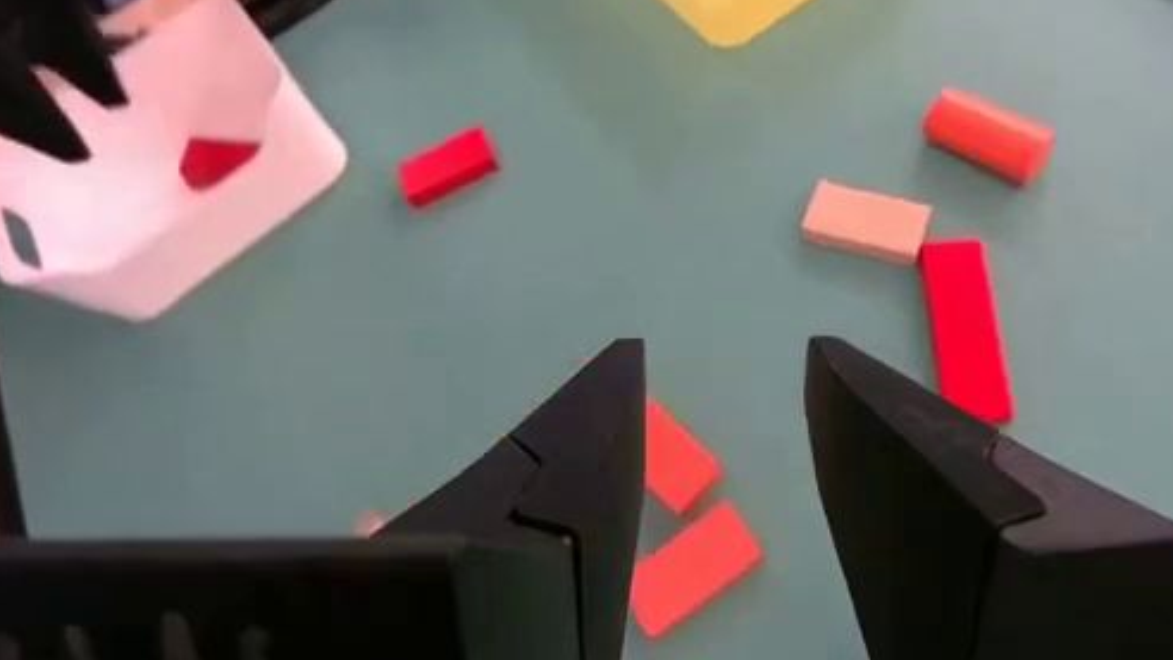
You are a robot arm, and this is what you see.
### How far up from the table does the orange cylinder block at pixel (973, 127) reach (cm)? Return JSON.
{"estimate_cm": 2.6}

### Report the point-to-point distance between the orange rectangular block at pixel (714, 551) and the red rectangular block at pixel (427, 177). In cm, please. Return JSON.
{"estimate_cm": 28.6}

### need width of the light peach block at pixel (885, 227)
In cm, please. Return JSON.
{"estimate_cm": 3.2}

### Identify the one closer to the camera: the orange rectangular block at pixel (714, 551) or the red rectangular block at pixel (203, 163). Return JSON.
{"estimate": "orange rectangular block"}

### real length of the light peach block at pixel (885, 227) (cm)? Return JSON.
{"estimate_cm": 5.9}

